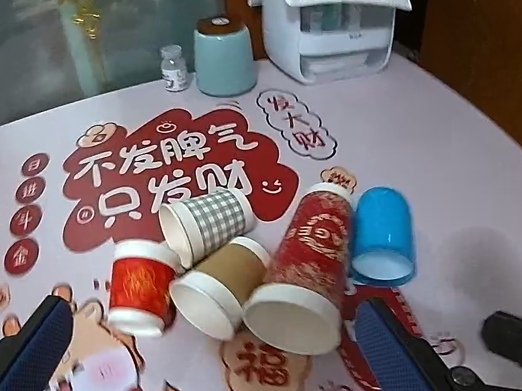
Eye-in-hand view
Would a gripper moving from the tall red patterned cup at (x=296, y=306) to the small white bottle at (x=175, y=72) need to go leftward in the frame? yes
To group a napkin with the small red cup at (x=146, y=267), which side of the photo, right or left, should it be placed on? left
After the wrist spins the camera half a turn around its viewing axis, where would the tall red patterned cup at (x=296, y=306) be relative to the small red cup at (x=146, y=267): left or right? left
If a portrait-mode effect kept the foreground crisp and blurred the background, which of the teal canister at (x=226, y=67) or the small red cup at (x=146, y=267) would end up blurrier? the teal canister
